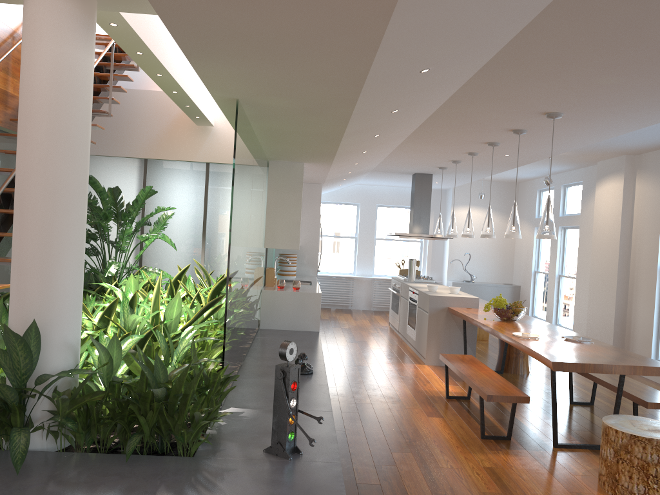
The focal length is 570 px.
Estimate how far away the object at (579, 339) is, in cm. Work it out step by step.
Opposite edges: (562, 336), (591, 341)
True span ≈ 24.6 cm
Span in pixels = √((591 − 562)² + (341 − 336)²) = 29 px
Depth = focal length × true span ÷ span in pixels = 570 × 24.6 ÷ 29 = 483.5 cm
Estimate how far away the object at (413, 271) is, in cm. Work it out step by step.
Opposite edges: (413, 258), (412, 282)
True span ≈ 36.1 cm
Span in pixels = √((413 − 412)² + (282 − 258)²) = 24 px
Depth = focal length × true span ÷ span in pixels = 570 × 36.1 ÷ 24 = 857.4 cm
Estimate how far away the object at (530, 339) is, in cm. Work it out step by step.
Opposite edges: (520, 338), (539, 339)
True span ≈ 15.9 cm
Span in pixels = √((539 − 520)² + (339 − 338)²) = 19 px
Depth = focal length × true span ÷ span in pixels = 570 × 15.9 ÷ 19 = 477.0 cm
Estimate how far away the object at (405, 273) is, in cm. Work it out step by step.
Opposite edges: (398, 272), (420, 274)
True span ≈ 37.3 cm
Span in pixels = √((420 − 398)² + (274 − 272)²) = 22 px
Depth = focal length × true span ÷ span in pixels = 570 × 37.3 ÷ 22 = 966.4 cm
